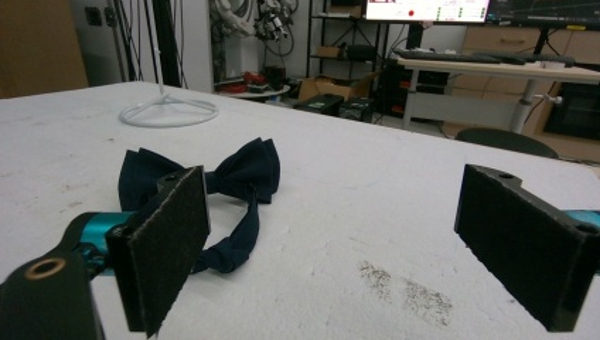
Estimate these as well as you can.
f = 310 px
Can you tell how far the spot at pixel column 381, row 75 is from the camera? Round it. ~2.75m.
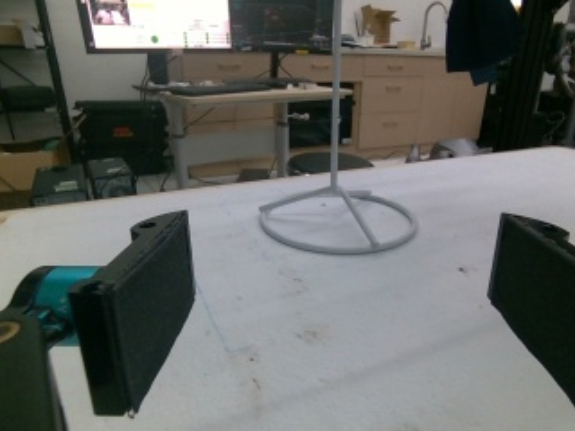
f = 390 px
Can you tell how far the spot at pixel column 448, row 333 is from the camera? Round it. ~0.21m.
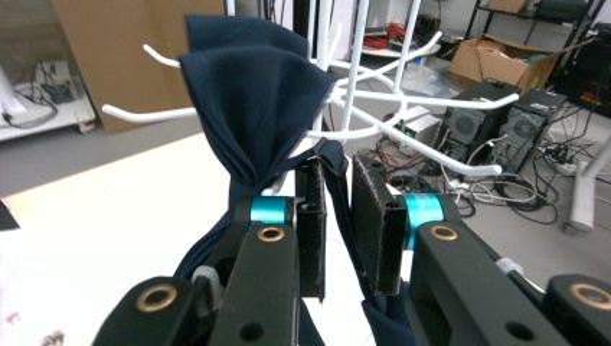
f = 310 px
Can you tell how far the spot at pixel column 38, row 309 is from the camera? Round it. ~0.28m.
